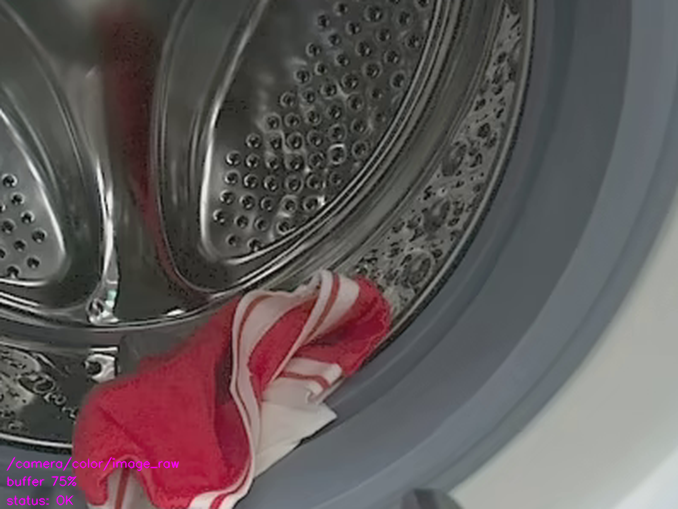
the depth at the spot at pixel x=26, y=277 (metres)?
0.598 meters.
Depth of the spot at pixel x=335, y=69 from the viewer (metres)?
0.578 meters.
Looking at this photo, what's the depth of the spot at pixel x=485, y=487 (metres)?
0.302 meters.
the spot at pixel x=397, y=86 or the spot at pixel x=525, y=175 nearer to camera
The spot at pixel x=525, y=175.
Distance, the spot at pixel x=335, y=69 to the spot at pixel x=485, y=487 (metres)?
0.349 meters.
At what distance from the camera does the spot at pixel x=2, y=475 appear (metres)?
0.294 meters.
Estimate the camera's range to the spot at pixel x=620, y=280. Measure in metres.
0.268 meters.
